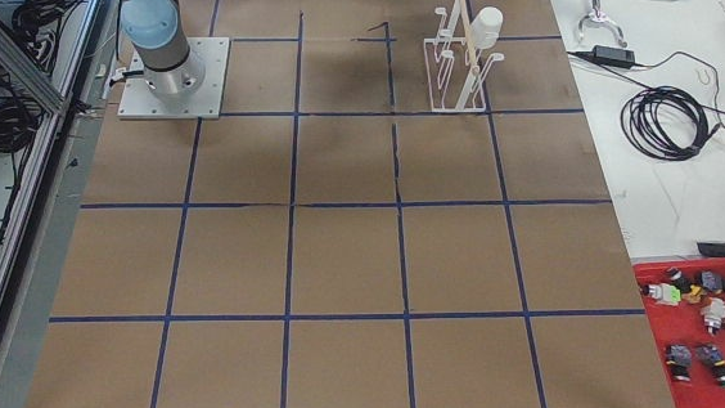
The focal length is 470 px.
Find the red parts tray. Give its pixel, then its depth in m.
(701, 309), 1.001 m
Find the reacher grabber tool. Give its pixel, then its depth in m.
(597, 17), 1.412 m
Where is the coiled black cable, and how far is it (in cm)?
(663, 121), 123.8 cm
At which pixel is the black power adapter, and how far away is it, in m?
(618, 57), 1.339 m
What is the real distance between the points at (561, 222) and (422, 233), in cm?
30.4
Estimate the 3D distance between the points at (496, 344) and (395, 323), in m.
0.197
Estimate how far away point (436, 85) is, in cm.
120.6
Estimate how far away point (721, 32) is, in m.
1.397
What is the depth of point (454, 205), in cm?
105.8
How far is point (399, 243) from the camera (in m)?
1.018
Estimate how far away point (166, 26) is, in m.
1.032
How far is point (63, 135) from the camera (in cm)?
205.2
